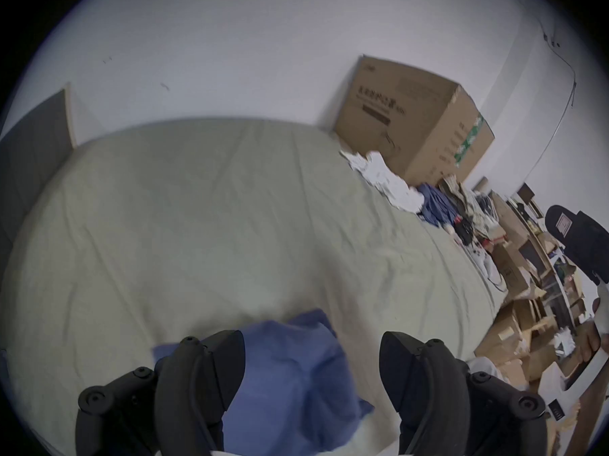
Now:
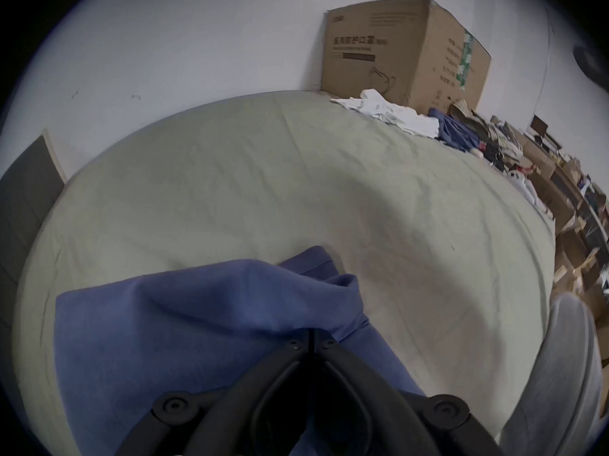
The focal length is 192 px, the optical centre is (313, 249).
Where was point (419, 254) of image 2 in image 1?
[372, 320]
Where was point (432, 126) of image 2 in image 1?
[417, 202]
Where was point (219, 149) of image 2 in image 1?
[249, 201]
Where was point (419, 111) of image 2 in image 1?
[411, 184]
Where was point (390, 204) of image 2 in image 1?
[363, 284]
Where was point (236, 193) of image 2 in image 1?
[268, 258]
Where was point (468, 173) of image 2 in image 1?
[432, 252]
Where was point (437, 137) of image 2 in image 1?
[419, 212]
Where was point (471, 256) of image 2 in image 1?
[406, 325]
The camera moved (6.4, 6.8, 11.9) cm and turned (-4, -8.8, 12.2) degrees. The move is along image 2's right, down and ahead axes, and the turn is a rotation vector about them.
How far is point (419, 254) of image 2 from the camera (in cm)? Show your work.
In image 1: (372, 320)
Lens distortion: too large to triangulate
Depth ≈ 16.9 cm
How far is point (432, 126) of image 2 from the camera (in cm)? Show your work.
In image 1: (417, 202)
Lens distortion: too large to triangulate
Depth ≈ 41.5 cm
